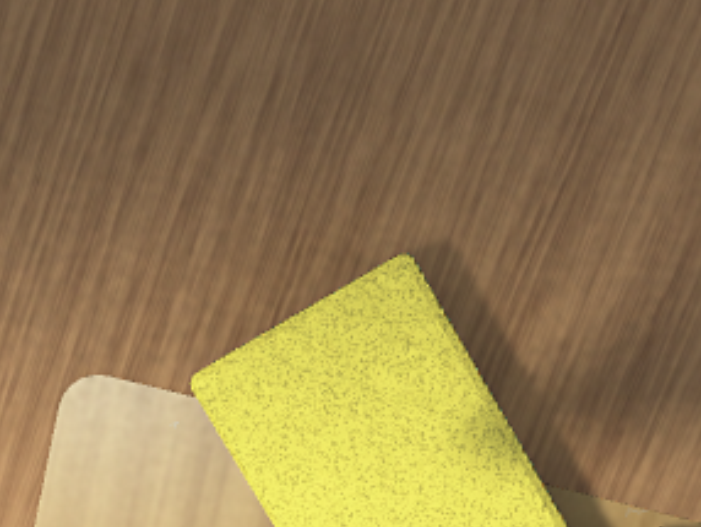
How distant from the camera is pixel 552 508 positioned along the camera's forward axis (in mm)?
253

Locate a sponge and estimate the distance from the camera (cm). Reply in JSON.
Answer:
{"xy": [395, 479], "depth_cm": 25.5}

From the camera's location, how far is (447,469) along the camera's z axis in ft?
0.832

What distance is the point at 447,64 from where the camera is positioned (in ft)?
0.911

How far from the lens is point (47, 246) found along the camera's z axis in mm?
288

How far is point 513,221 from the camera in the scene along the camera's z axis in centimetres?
27.8
